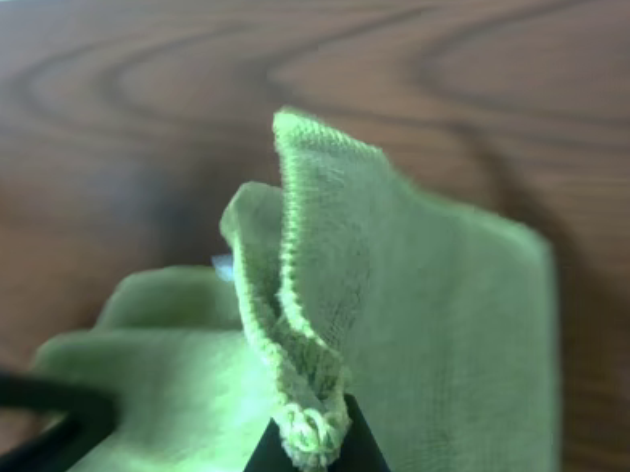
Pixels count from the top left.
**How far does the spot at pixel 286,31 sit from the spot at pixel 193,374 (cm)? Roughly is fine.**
20 centimetres

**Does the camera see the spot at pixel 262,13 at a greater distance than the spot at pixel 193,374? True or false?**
true

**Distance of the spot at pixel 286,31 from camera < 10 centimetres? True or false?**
false

